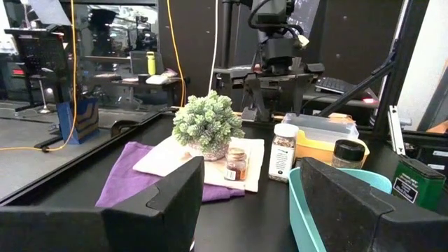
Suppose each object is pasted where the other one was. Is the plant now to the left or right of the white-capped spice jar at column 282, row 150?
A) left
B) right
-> B
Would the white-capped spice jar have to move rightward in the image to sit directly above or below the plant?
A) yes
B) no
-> B
